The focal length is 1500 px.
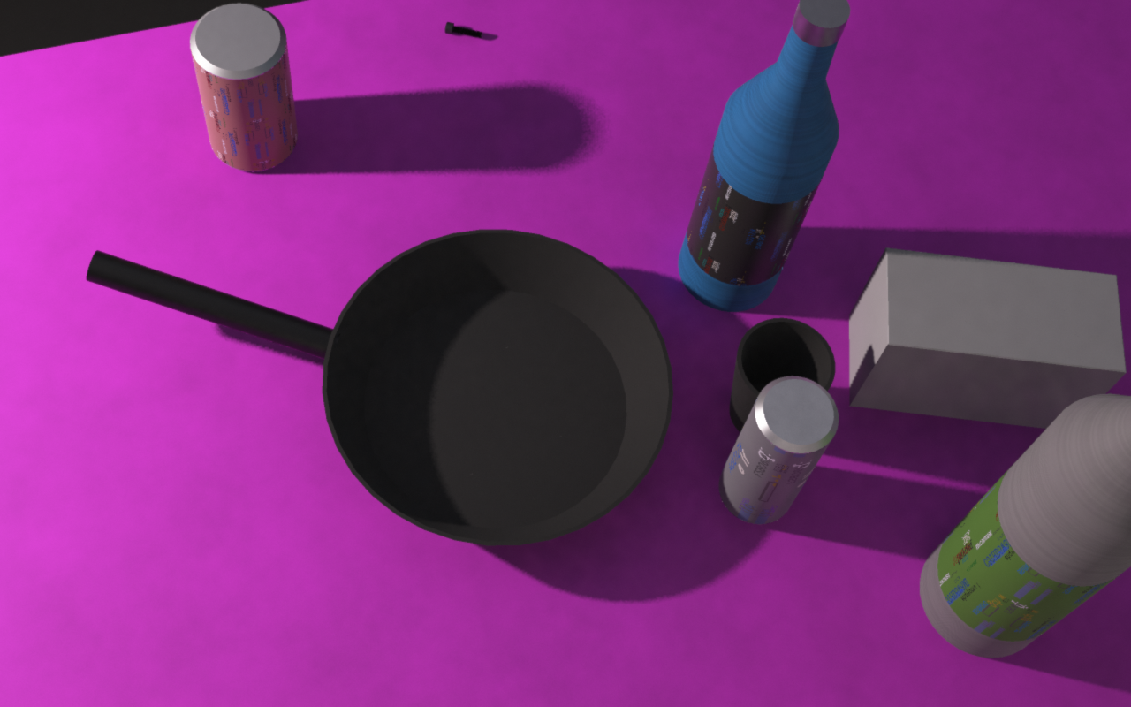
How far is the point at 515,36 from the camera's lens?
1.217 metres

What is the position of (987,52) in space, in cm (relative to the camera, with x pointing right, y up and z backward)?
(35.2, 25.1, -125.5)

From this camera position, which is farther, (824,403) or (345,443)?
(345,443)

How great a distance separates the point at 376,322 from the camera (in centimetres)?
106.7

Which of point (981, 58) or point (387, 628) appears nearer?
point (387, 628)

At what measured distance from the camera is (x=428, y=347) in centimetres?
107.9

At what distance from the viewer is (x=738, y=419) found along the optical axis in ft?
3.481

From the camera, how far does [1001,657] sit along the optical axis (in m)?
1.018

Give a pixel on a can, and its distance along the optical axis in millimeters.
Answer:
[245,86], 1039 millimeters

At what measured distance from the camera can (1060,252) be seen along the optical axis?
1.171 metres

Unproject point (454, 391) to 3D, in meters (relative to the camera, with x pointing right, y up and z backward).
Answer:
(-0.079, -0.027, -1.066)

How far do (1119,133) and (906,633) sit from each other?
478 millimetres

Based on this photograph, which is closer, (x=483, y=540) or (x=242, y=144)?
(x=483, y=540)

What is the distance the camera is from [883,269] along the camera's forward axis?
1041 mm

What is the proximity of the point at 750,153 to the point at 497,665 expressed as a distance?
0.370 m

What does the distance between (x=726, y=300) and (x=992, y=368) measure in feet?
0.646

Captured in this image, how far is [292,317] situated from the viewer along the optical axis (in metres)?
1.031

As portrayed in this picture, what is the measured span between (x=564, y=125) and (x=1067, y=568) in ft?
1.730
